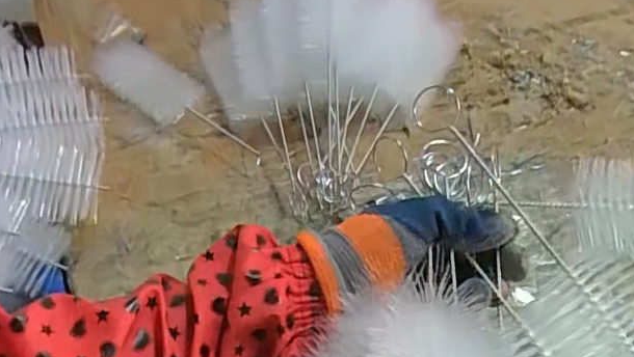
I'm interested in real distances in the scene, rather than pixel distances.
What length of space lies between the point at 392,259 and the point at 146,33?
2.037 feet

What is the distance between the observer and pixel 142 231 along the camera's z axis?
0.555m

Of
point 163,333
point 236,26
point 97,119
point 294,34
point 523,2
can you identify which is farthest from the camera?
point 523,2

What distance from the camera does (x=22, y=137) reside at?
0.534 metres

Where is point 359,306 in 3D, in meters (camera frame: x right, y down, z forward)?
(0.022, 0.068, 0.321)

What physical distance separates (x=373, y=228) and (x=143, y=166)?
34.6 cm

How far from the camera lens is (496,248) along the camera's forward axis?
35.5 cm

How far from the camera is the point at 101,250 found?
0.541 m

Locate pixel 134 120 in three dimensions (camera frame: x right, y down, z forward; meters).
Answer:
(-0.203, -0.064, 0.674)

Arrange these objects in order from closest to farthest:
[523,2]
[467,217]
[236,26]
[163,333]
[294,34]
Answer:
[163,333], [467,217], [294,34], [236,26], [523,2]

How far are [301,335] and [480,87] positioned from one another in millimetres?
466

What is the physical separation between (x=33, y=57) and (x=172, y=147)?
0.163 metres

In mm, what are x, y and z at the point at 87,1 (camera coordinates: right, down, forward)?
(-328, -254, 859)

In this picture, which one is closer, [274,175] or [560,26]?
[274,175]

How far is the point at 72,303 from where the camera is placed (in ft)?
1.019

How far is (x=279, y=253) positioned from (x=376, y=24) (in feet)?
1.149

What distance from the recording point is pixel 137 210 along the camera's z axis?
0.574 m

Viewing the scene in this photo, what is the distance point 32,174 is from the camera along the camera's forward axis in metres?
0.513

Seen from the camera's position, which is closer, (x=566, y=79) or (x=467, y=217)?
(x=467, y=217)

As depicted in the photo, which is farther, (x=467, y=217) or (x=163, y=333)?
(x=467, y=217)

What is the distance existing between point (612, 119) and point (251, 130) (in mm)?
390

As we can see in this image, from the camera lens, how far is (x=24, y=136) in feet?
1.748

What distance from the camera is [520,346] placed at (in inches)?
12.73
